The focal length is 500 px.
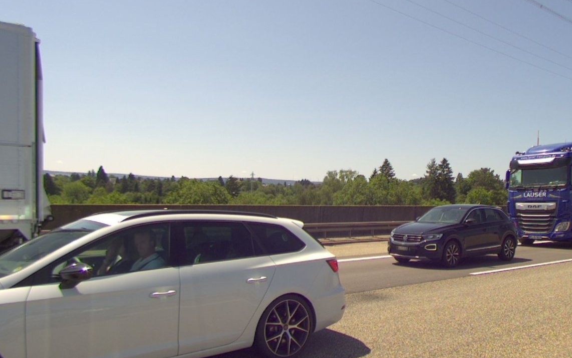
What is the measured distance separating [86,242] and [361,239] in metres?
16.5

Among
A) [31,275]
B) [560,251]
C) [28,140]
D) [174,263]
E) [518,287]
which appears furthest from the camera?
[560,251]

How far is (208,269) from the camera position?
14.4 feet

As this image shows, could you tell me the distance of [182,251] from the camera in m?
4.37

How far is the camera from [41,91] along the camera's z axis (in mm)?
6960

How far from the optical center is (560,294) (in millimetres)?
7880

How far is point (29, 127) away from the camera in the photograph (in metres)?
6.82

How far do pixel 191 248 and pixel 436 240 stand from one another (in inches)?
330

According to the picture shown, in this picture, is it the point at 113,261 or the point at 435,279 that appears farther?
the point at 435,279

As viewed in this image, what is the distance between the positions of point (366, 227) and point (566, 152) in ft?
26.4

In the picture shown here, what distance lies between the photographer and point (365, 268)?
11.5 m

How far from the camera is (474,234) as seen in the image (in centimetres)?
1229

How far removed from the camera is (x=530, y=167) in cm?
1909

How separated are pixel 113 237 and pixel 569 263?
12.0 metres

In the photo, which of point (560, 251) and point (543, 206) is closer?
point (560, 251)

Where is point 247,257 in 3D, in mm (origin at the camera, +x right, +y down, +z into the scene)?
(-350, 704, 4673)

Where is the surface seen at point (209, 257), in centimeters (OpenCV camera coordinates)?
(-66, 68, 449)

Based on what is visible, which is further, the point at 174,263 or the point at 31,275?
the point at 174,263

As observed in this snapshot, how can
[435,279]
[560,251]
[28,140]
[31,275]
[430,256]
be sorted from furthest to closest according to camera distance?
[560,251], [430,256], [435,279], [28,140], [31,275]

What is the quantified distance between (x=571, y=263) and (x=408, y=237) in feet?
14.6

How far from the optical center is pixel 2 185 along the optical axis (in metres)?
6.62

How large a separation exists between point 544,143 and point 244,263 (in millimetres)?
17446

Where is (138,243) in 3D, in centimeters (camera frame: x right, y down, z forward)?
(-128, 55, 452)
